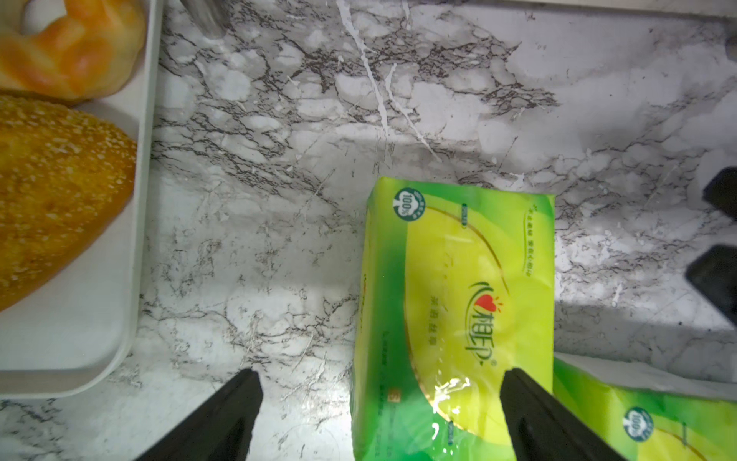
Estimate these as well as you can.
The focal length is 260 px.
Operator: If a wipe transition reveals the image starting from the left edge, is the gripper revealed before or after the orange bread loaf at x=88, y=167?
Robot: after
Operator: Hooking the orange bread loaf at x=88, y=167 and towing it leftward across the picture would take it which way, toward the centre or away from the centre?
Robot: away from the centre
